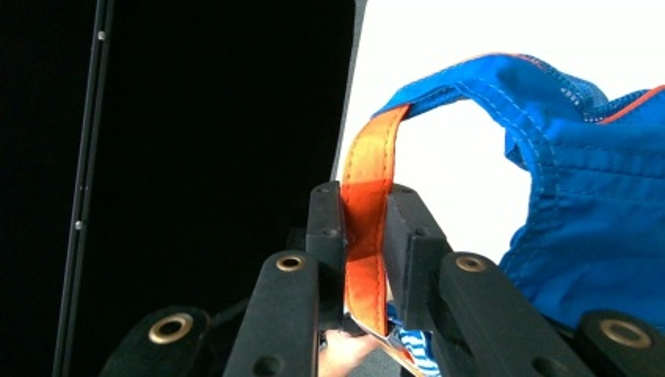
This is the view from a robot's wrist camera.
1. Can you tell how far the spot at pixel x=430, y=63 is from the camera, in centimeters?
~50.5 cm
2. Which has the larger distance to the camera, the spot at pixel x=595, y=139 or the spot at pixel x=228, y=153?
the spot at pixel x=228, y=153
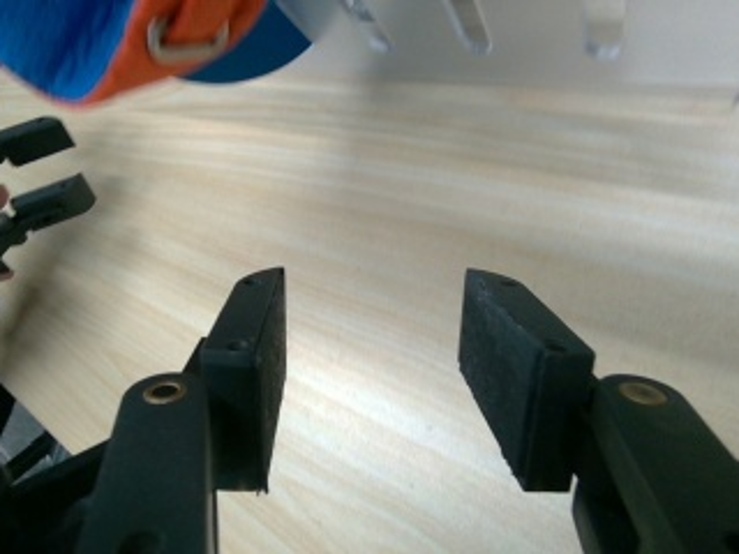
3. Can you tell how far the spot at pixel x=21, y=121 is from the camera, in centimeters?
~40.8 cm
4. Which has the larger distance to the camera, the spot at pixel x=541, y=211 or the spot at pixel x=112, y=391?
the spot at pixel x=112, y=391
